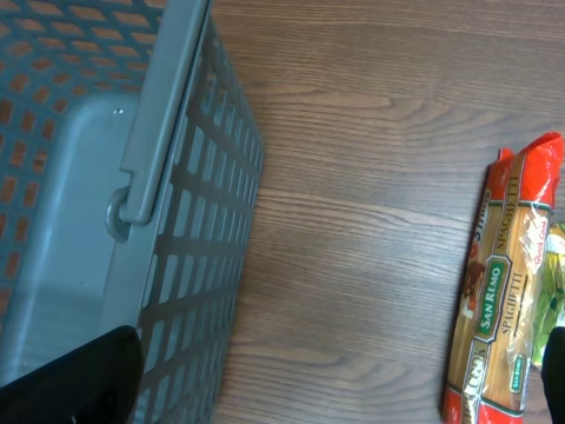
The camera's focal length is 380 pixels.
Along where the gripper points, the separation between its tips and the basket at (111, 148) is 34.6 cm.
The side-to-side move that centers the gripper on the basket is 25.3 cm to the left.
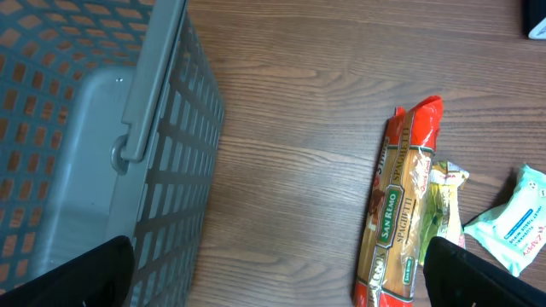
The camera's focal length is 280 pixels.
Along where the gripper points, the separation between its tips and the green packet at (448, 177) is 22.5 cm.
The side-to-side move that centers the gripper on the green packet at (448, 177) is 21.7 cm to the right.
